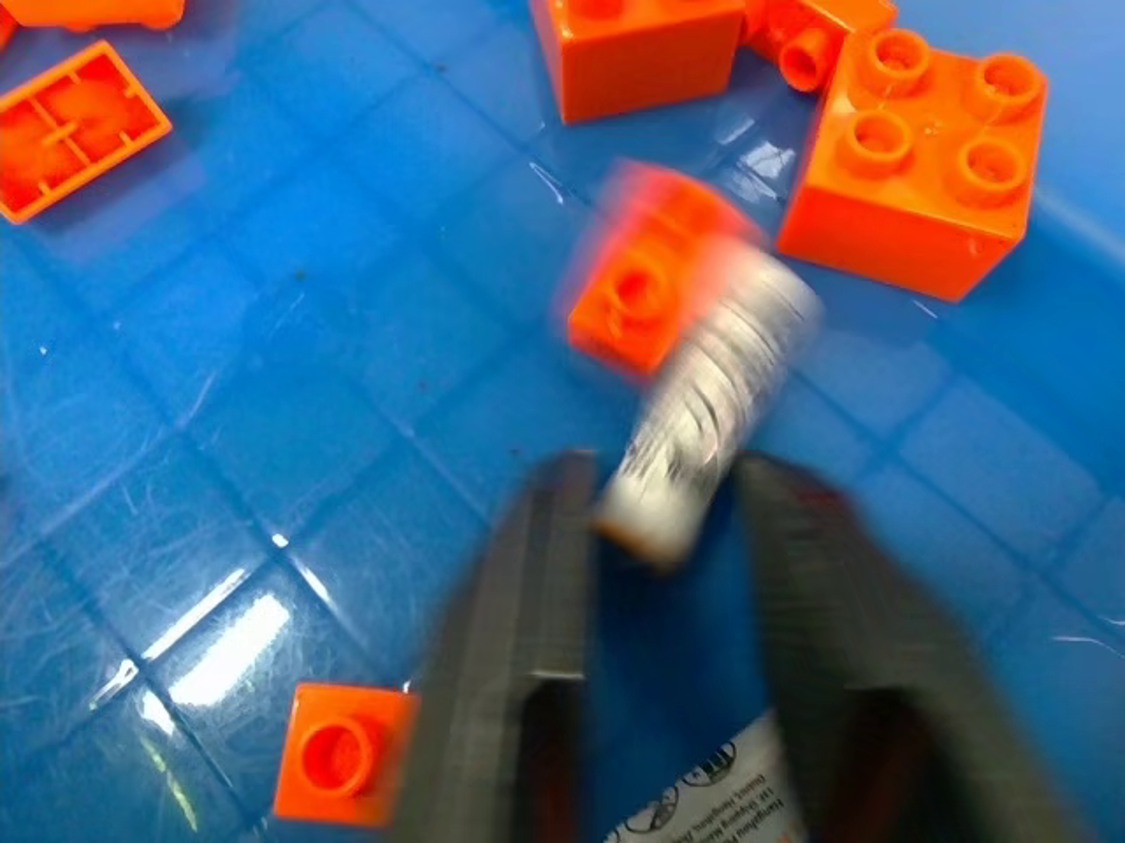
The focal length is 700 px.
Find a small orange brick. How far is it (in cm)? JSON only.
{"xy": [637, 295], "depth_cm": 11.0}
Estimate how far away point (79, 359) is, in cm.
12.0
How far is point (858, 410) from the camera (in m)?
0.111
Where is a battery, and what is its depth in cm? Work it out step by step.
Pixel: (704, 410)
Endpoints: (656, 377), (753, 430)
Size in the image = √((753 − 656)² + (430 − 377)²) = 111 px
Real size ≈ 1.7 cm
Depth = focal length × real size ÷ size in the image = 700 × 1.7 ÷ 111 = 10.7 cm
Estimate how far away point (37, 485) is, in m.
0.112
